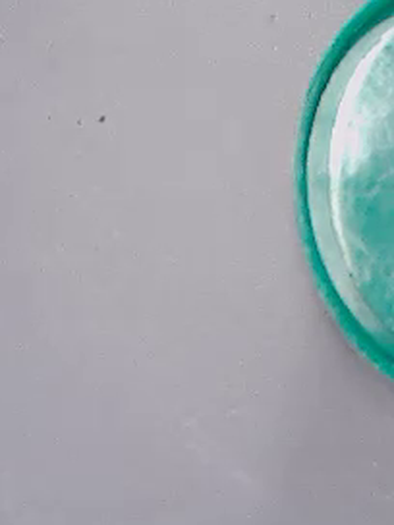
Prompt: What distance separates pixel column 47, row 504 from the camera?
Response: About 0.110 meters.

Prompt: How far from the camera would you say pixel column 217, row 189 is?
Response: About 0.095 meters.

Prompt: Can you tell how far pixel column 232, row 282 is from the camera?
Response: About 0.097 meters.

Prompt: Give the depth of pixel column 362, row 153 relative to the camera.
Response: About 0.087 meters.

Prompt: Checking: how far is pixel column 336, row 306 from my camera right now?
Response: About 0.089 meters.

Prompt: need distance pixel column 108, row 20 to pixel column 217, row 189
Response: About 0.040 meters.

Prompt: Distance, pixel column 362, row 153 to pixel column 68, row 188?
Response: About 0.053 meters.

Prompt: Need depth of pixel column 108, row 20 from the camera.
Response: About 0.096 meters.

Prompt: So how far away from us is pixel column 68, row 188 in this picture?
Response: About 0.100 meters.

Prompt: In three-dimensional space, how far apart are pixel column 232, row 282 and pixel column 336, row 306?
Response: About 0.019 meters.

